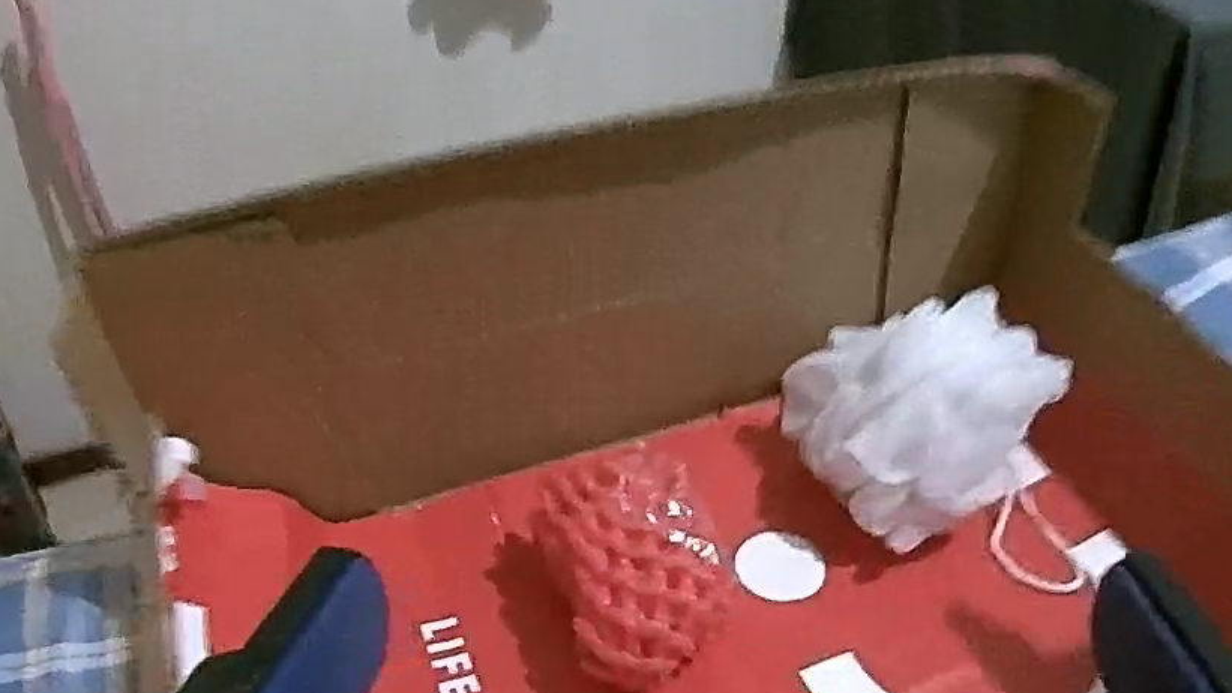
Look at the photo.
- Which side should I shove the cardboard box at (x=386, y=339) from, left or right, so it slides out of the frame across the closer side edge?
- right
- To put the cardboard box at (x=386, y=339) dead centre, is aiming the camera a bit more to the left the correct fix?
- yes
